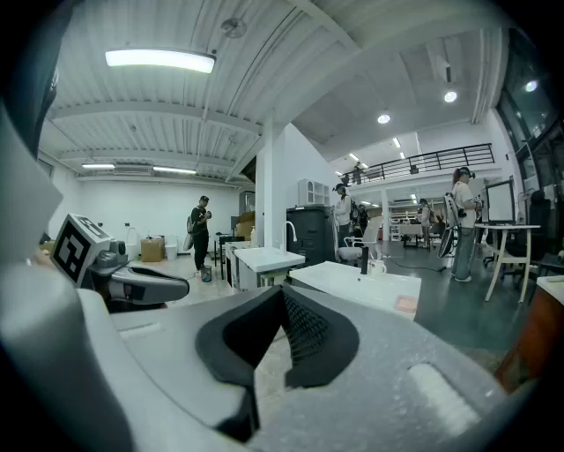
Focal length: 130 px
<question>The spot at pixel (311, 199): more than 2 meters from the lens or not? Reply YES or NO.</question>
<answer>YES.</answer>
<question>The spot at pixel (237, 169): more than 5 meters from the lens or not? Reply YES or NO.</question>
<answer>NO.</answer>
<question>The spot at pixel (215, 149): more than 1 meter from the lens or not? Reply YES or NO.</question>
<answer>YES.</answer>
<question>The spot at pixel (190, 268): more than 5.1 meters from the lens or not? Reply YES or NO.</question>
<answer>NO.</answer>
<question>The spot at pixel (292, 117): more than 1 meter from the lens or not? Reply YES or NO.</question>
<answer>YES.</answer>
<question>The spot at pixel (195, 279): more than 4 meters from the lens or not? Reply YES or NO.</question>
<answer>NO.</answer>
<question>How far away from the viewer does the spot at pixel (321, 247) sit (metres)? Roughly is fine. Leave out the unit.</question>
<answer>1.5</answer>
